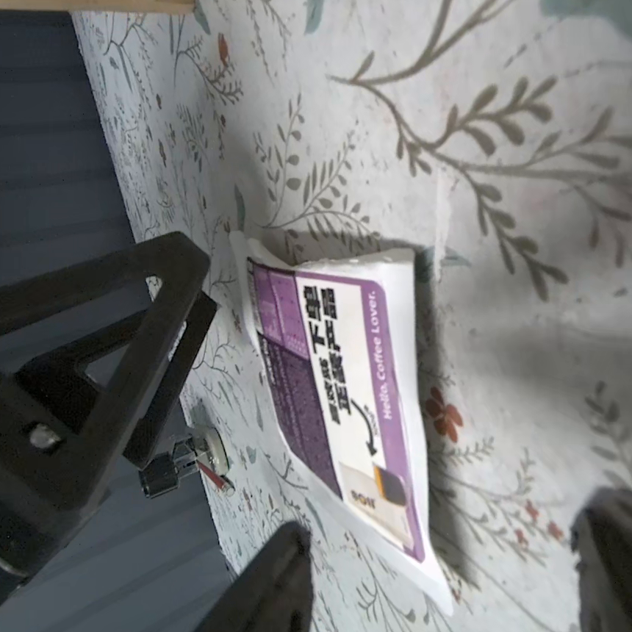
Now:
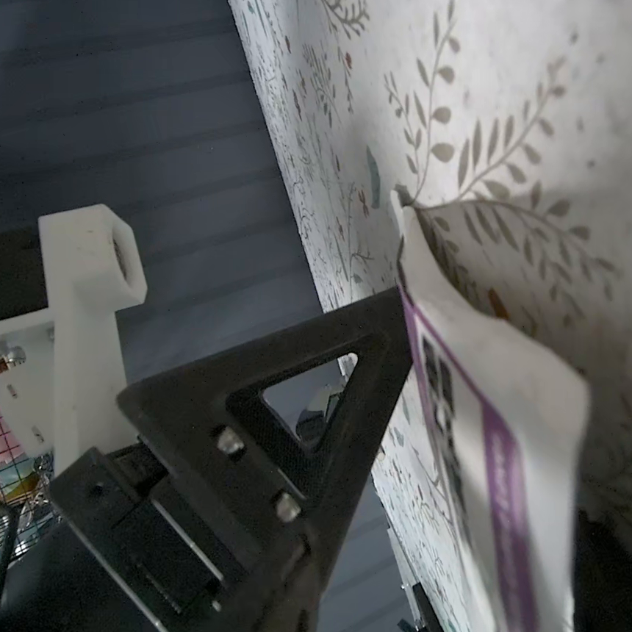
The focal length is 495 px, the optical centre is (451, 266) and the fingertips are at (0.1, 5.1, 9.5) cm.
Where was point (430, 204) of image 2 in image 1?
[284, 222]
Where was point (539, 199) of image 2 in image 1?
[347, 205]
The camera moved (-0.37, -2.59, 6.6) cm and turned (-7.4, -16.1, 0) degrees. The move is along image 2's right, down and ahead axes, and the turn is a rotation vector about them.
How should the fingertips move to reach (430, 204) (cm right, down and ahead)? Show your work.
Match in image 1: (284, 222)
Lens distortion: small
Corrected for the turn = (284, 222) rotated by (7.4, 16.1, 0) degrees = (427, 160)
Disparity in y = 160 - 204 = -44 px
Pixels from centre = 160 - 266 = -106 px
Depth = (focal length · move down - pixels from centre · move ahead) / disparity = (495 · (-2.59) - (-106) · 6.6) / (-44) = (-1282.05 - (-699.6)) / (-44) = -582.45 / (-44) = 13.2 cm
Right of the camera ≈ -0.6 cm
Down from the camera ≈ -1.5 cm
Offset = (right, down, depth) - fingertips = (-0.6, -1.5, 13.2) - (0.1, 5.1, 9.5) = (-0.7, -6.6, 3.7) cm
Between the fingers? no
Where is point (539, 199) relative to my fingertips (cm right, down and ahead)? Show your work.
Match in image 1: (347, 205)
Lens distortion: small
Corrected for the turn = (347, 205) rotated by (7.4, 16.1, 0) degrees = (487, 140)
Disparity in y = 140 - 199 = -59 px
Pixels from centre = 140 - 266 = -126 px
Depth = (focal length · move down - pixels from centre · move ahead) / disparity = (495 · (-2.59) - (-126) · 6.6) / (-59) = (-1282.05 - (-831.6)) / (-59) = -450.45 / (-59) = 7.6 cm
Right of the camera = (x - centre x) · depth / focal length = (539 - 451) · 7.6 / 495 = 1.4 cm
Down from the camera = (y - centre y) · depth / focal length = (199 - 266) · 7.6 / 495 = -1.0 cm
Offset = (right, down, depth) - fingertips = (1.4, -1.0, 7.6) - (0.1, 5.1, 9.5) = (1.3, -6.1, -1.9) cm
Between the fingers? no
